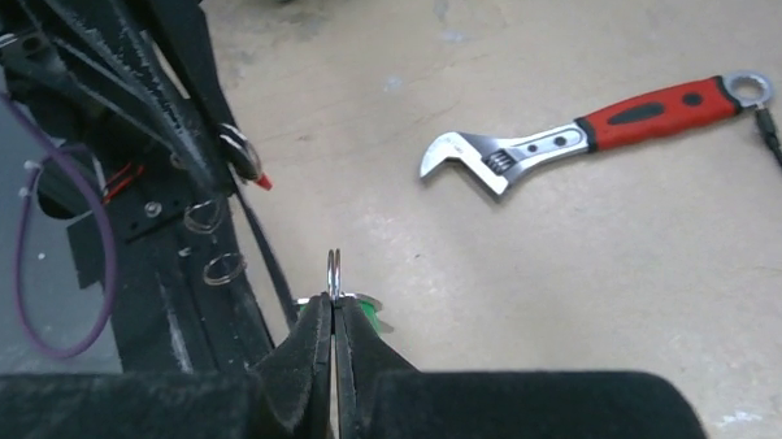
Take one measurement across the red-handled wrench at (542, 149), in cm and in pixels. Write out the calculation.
Actual size ≈ 24.8 cm
Endpoints: (420, 175), (764, 103)
Size in pixels = √((764 − 420)² + (175 − 103)²) = 351 px
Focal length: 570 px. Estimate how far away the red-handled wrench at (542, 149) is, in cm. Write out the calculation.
Distance from the camera = focal length × actual size ÷ size in pixels = 570 × 24.8 ÷ 351 = 40.3 cm
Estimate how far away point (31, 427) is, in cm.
3.2
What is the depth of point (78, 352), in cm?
42.2
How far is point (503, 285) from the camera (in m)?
0.39
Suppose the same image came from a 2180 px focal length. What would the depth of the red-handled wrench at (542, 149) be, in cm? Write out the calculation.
Distance from the camera = focal length × actual size ÷ size in pixels = 2180 × 24.8 ÷ 351 = 154.0 cm
